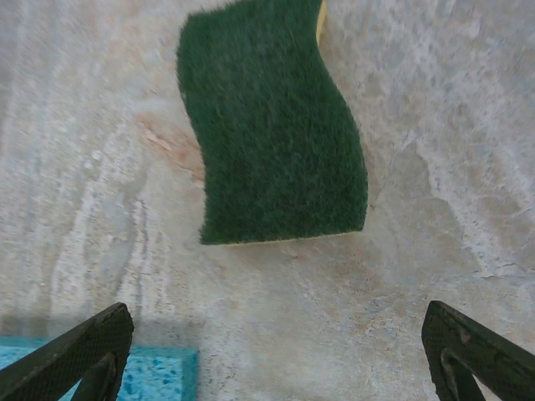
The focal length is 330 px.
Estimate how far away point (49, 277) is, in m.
0.17
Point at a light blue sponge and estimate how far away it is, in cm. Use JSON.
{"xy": [159, 372], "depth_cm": 13.5}
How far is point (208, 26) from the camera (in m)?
0.15
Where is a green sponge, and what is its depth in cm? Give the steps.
Position in the image: (272, 120)
Endpoints: (194, 130), (348, 108)
Span in the image = sqrt((348 - 194)**2 + (130 - 108)**2) = 156 px
Physical span ~ 6.4 cm
Distance = focal length * physical span / span in the image = 330 * 6.4 / 156 = 13.5 cm
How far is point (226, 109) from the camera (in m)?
0.14
